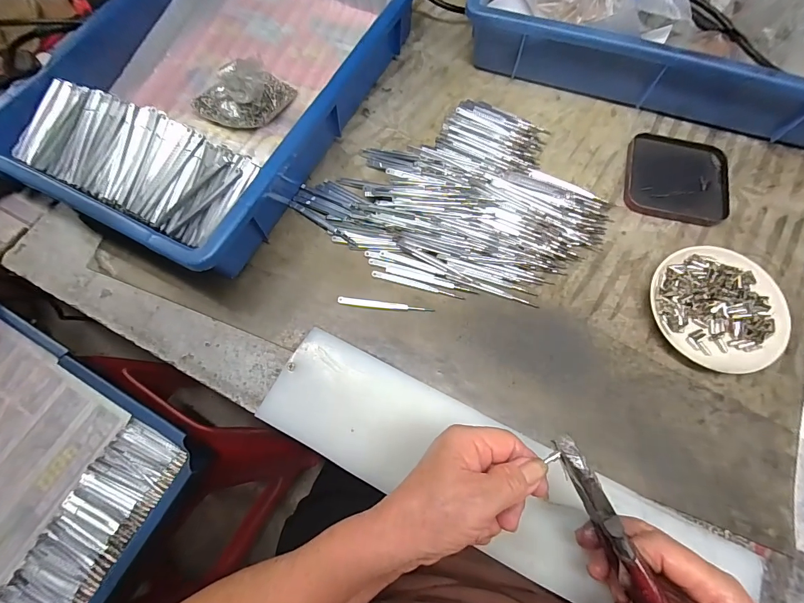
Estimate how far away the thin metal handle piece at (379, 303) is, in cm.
36.7
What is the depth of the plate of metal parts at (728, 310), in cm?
35.6
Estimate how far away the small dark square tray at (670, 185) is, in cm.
41.3
